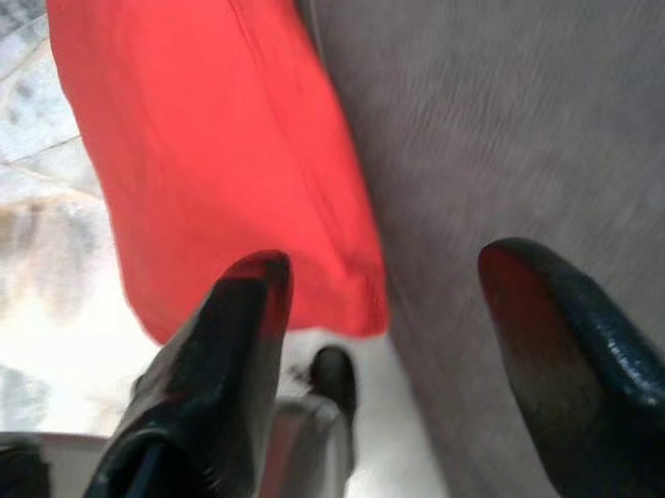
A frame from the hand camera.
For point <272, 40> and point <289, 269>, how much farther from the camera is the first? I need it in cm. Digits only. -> 14.1
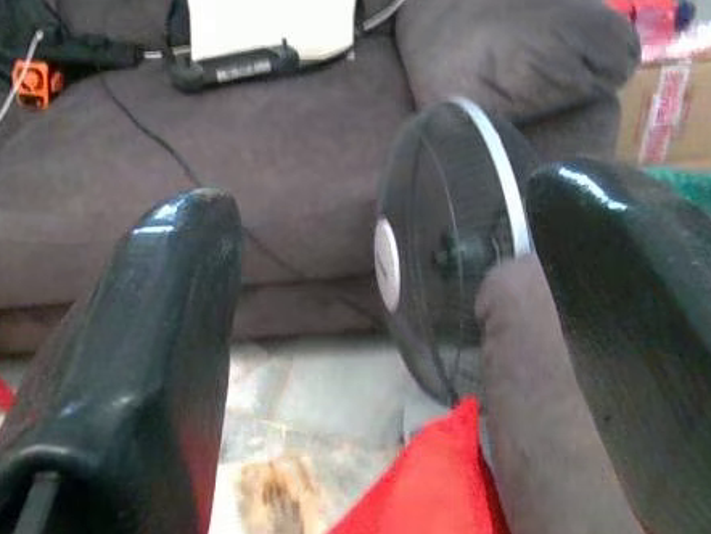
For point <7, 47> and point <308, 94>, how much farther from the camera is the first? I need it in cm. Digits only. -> 20.3
